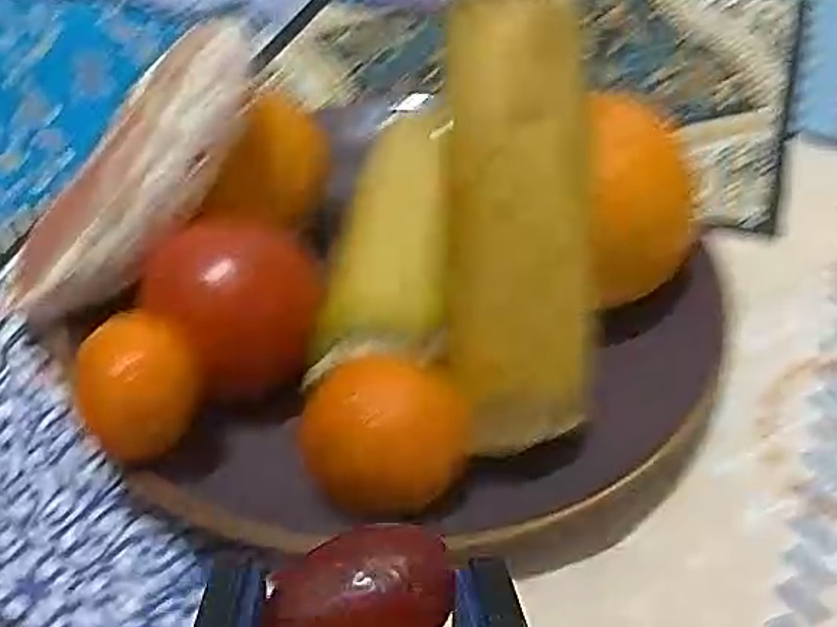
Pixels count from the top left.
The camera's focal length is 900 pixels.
- Horizontally speaking, does the dark round plate near (234, 480) need to move left or right to be in the middle of the image?
= right
- vertically in the picture, does the dark round plate near (234, 480) go down or up to reach the peeled pomelo segment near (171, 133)?
= up
- If the red tomato near (234, 283) had to go to where the peeled pomelo segment near (171, 133) is, what would the move be in the camera's left/right, up/down and forward/back directions? In centimetres, please. Positive means left and up and forward.
= (1.8, 4.0, 0.4)
